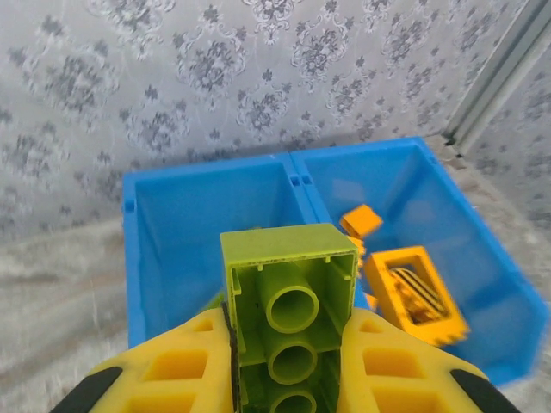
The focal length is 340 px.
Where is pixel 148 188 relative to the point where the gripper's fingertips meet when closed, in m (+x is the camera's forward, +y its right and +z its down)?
(0.201, -0.116, -0.051)

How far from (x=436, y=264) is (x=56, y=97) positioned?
0.393 meters

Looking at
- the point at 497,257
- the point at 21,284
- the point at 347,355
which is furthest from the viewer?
the point at 21,284

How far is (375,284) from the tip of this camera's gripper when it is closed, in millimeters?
288

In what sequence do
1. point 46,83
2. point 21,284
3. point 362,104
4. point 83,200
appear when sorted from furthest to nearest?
point 362,104 > point 83,200 > point 21,284 > point 46,83

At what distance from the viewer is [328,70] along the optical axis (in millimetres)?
376

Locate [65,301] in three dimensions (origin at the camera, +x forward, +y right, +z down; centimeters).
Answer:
(32.8, -21.1, 9.3)

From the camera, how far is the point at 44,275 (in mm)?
341

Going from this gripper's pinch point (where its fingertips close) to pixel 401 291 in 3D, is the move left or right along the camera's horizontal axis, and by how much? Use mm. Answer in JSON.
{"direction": "right", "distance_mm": 124}

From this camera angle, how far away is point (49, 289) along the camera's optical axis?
0.333 meters

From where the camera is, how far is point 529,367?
0.278 metres

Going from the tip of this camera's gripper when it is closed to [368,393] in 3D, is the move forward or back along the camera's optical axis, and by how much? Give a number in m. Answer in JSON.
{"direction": "back", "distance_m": 0.038}

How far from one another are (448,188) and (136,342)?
29.9cm

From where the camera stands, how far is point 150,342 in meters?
0.072

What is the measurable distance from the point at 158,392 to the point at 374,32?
39.6cm

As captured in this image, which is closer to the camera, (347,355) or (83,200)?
(347,355)

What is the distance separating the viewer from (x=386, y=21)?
1.169 feet

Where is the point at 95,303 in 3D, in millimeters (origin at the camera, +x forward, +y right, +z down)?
(331, -181, 95)

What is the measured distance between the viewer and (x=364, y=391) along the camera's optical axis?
0.180 ft

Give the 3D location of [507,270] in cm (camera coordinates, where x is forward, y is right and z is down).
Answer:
(27.9, 19.0, 5.3)

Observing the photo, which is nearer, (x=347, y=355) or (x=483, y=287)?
(x=347, y=355)

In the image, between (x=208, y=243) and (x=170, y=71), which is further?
(x=208, y=243)

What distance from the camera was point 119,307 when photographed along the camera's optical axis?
33.1cm

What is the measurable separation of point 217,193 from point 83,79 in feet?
0.476

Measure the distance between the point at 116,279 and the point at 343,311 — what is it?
325mm

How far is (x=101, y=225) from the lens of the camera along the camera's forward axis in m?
0.383

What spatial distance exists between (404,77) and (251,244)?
43.0 centimetres
